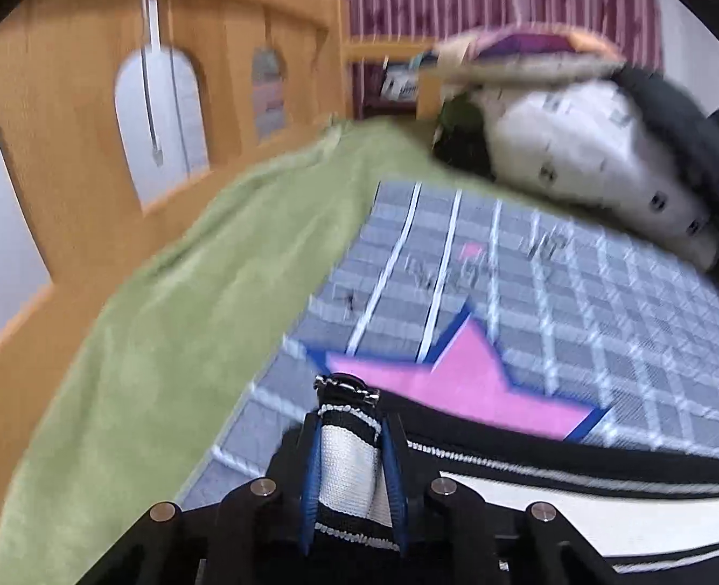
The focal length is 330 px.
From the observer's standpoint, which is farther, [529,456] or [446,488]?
[529,456]

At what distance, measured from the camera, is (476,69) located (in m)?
0.41

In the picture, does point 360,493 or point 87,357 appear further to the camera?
point 87,357

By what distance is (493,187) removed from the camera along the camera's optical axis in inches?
17.63

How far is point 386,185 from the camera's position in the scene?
34.5cm

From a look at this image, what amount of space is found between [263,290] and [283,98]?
0.45 metres

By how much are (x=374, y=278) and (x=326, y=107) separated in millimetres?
653

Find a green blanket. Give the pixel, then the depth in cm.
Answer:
(152, 375), 17.2 cm

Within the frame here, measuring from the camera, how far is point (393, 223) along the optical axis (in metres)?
0.32

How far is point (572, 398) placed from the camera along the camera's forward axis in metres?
0.16

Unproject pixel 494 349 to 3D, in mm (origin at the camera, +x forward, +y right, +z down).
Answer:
(194, 85, 34)

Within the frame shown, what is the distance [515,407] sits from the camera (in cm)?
16.0

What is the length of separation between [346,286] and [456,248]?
0.11m

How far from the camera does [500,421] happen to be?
0.15 metres

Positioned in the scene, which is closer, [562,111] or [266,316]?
[266,316]

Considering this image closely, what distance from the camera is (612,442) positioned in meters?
0.13

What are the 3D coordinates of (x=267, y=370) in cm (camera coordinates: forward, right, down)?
(17.7, -5.2, 4.3)

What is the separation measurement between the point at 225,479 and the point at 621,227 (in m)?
0.52

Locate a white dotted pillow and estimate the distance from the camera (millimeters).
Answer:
(588,154), 324 millimeters

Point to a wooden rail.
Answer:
[44, 143]
